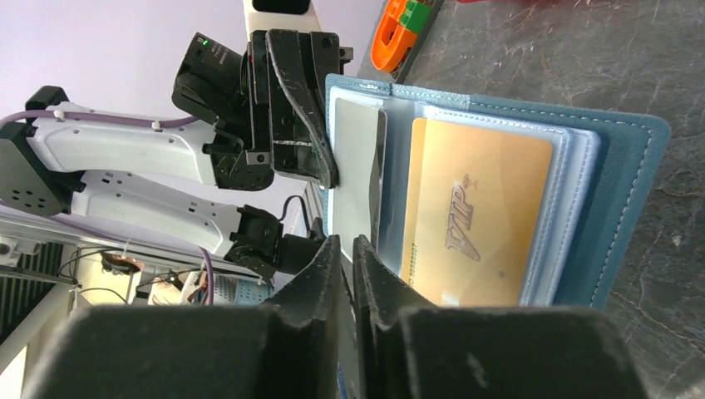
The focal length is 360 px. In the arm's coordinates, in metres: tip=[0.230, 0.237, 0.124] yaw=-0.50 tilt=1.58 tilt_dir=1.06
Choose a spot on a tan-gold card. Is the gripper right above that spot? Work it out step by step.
Tan-gold card: at (478, 168)
Where the gripper would land: (407, 257)
Gap right in the picture: about 0.052 m
Gap up in the picture: about 0.007 m
Picture right, in the arm's axes = (cos(yaw), sin(yaw)) = (cos(-0.50), sin(-0.50)) = (0.878, -0.479)
Picture up, in the arm's axes = (-sin(yaw), cos(yaw)) = (0.479, 0.878)
Move = gap right * picture right + gap up * picture up = 0.052 * (0.878, -0.479) + 0.007 * (0.479, 0.878) = (0.049, -0.019) m
Goal = tip + move = (0.230, 0.237) + (0.049, -0.019) = (0.279, 0.218) m
Distance to move = sqrt(0.049^2 + (-0.019)^2) = 0.053 m
Lined up (within 0.02 m)? 0.053 >= 0.02, so no
